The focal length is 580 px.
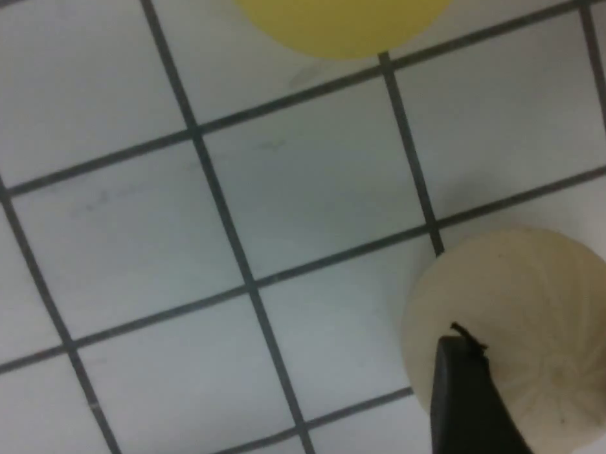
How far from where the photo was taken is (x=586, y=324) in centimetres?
11.4

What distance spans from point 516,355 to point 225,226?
0.073 metres

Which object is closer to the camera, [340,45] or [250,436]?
[340,45]

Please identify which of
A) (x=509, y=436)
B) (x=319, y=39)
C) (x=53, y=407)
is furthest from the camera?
(x=53, y=407)

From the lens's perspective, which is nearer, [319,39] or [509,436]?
[509,436]

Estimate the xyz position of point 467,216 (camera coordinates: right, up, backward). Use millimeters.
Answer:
(41, 3, -144)

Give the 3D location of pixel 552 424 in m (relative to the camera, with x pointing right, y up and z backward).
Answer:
(0.049, -0.039, -0.113)

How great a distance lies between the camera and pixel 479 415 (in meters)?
0.088

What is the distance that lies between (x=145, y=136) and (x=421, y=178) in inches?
2.63

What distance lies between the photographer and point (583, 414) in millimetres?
113

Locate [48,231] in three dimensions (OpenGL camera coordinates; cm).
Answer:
(-6.1, -0.1, -14.3)

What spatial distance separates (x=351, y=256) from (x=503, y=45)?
62 mm

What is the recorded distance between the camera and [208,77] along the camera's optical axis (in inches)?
5.42

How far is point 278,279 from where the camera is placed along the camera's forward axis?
14.6 centimetres

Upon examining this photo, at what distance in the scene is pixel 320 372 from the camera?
15.1 cm

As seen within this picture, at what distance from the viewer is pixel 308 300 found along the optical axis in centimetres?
14.7

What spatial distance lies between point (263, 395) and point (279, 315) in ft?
0.072

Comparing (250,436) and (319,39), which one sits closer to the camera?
(319,39)

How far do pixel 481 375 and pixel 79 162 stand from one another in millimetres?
102

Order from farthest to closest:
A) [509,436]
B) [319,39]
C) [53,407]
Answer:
1. [53,407]
2. [319,39]
3. [509,436]

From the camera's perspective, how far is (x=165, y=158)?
141mm

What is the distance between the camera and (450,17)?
136mm

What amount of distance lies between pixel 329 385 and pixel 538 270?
6.2 cm
